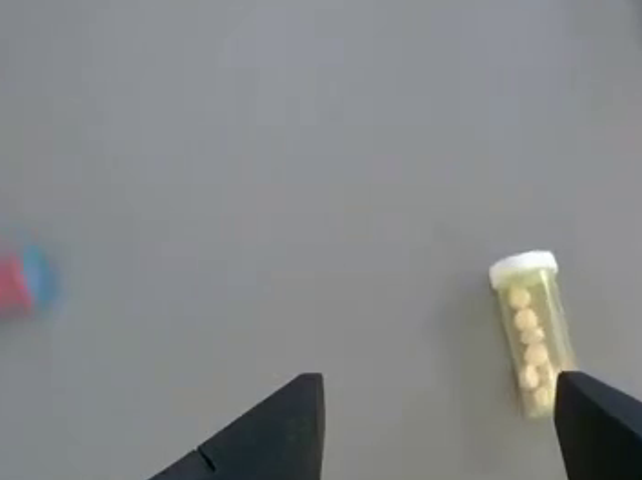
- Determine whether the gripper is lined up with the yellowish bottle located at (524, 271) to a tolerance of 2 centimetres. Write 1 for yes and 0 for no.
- 0
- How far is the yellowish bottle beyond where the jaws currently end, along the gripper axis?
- Looks like 13.3 centimetres.
